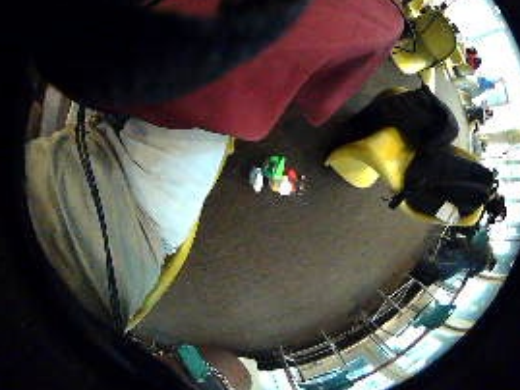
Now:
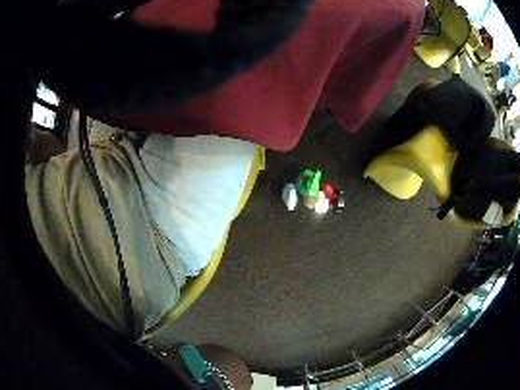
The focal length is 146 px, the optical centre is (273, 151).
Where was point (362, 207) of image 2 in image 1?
[321, 192]
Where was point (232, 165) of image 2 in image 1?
[209, 150]
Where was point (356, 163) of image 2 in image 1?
[318, 153]
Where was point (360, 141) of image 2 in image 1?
[324, 133]
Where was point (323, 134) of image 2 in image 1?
[291, 123]
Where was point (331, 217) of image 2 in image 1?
[293, 199]
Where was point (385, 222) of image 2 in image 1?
[343, 208]
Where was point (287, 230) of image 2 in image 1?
[253, 210]
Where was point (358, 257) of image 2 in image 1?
[318, 238]
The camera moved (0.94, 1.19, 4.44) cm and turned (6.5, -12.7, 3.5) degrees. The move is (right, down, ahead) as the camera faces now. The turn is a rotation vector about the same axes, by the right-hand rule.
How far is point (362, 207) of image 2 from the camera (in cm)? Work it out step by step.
Same point in image 1: (321, 192)
Lens distortion: too large to triangulate
Depth ≈ 74.3 cm
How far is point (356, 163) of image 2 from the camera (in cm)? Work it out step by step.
Same point in image 1: (318, 153)
Lens distortion: too large to triangulate
Depth ≈ 79.1 cm
